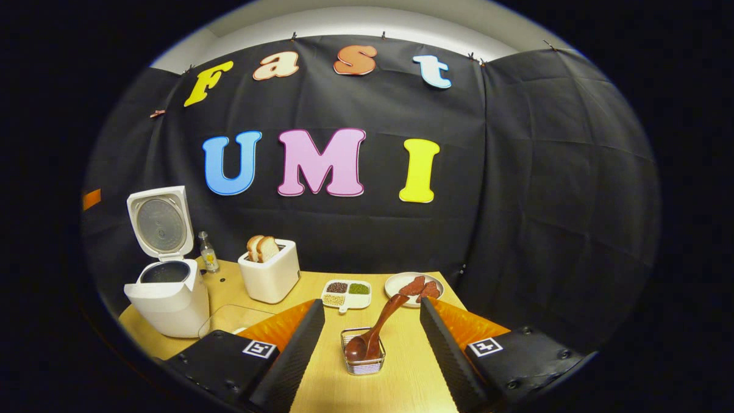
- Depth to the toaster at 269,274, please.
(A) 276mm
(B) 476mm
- (B)
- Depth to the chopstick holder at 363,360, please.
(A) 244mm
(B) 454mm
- (A)
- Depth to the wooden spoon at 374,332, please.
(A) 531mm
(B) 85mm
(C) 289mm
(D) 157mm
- (C)
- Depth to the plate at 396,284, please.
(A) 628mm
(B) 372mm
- (A)
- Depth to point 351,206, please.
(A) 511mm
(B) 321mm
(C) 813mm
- (C)
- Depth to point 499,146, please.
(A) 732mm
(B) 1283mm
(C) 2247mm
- (A)
